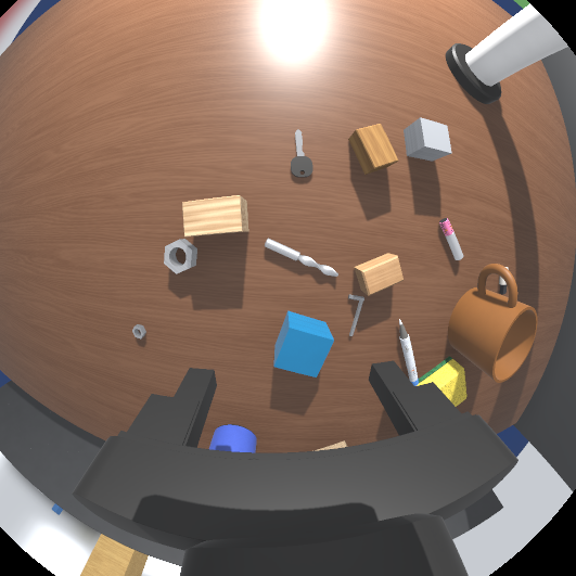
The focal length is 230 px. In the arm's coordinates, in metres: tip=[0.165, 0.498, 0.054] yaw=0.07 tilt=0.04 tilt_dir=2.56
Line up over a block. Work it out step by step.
Block: at (303, 344)
Where the gripper would land: (290, 333)
Offset right in the picture: about 0.009 m
Offset up in the picture: about -0.009 m
Picture right, in the arm's axes = (cos(yaw), sin(yaw)) = (cos(0.07), sin(0.07)) = (0.998, 0.070)
Picture up, in the arm's axes = (-sin(yaw), cos(yaw)) = (-0.070, 0.998)
Move = offset right * picture right + offset up * picture up = 0.009 * (0.998, 0.070) + (-0.009) * (-0.070, 0.998) = (0.010, -0.008) m
Target = tip + move = (0.165, 0.498) + (0.010, -0.008) = (0.175, 0.490) m
Distance to move = sqrt(0.010^2 + (-0.008)^2) = 0.013 m
Lined up before the move (within 0.02 m)? 0.013 < 0.02, so yes
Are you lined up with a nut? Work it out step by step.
Nut: at (173, 259)
Where the gripper would land: (290, 333)
Offset right in the picture: about -0.099 m
Offset up in the picture: about 0.054 m
Picture right, in the arm's axes = (cos(yaw), sin(yaw)) = (cos(0.07), sin(0.07)) = (0.998, 0.070)
Picture up, in the arm's axes = (-sin(yaw), cos(yaw)) = (-0.070, 0.998)
Move = offset right * picture right + offset up * picture up = -0.099 * (0.998, 0.070) + 0.054 * (-0.070, 0.998) = (-0.103, 0.047) m
Target = tip + move = (0.165, 0.498) + (-0.103, 0.047) = (0.062, 0.545) m
Distance to move = sqrt((-0.103)^2 + 0.047^2) = 0.113 m
Lined up (within 0.02 m)? 0.113 >= 0.02, so no
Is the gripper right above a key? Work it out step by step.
Key: at (301, 160)
Where the gripper would land: (290, 333)
Offset right in the picture: about 0.012 m
Offset up in the picture: about 0.134 m
Picture right, in the arm's axes = (cos(yaw), sin(yaw)) = (cos(0.07), sin(0.07)) = (0.998, 0.070)
Picture up, in the arm's axes = (-sin(yaw), cos(yaw)) = (-0.070, 0.998)
Move = offset right * picture right + offset up * picture up = 0.012 * (0.998, 0.070) + 0.134 * (-0.070, 0.998) = (0.003, 0.135) m
Target = tip + move = (0.165, 0.498) + (0.003, 0.135) = (0.168, 0.633) m
Distance to move = sqrt(0.003^2 + 0.135^2) = 0.135 m
Lined up (within 0.02 m)? 0.135 >= 0.02, so no
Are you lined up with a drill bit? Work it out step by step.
Drill bit: at (297, 256)
Where the gripper would land: (290, 333)
Offset right in the picture: about 0.008 m
Offset up in the picture: about 0.054 m
Picture right, in the arm's axes = (cos(yaw), sin(yaw)) = (cos(0.07), sin(0.07)) = (0.998, 0.070)
Picture up, in the arm's axes = (-sin(yaw), cos(yaw)) = (-0.070, 0.998)
Move = offset right * picture right + offset up * picture up = 0.008 * (0.998, 0.070) + 0.054 * (-0.070, 0.998) = (0.004, 0.054) m
Target = tip + move = (0.165, 0.498) + (0.004, 0.054) = (0.169, 0.552) m
Distance to move = sqrt(0.004^2 + 0.054^2) = 0.054 m
Lined up (within 0.02 m)? 0.054 >= 0.02, so no
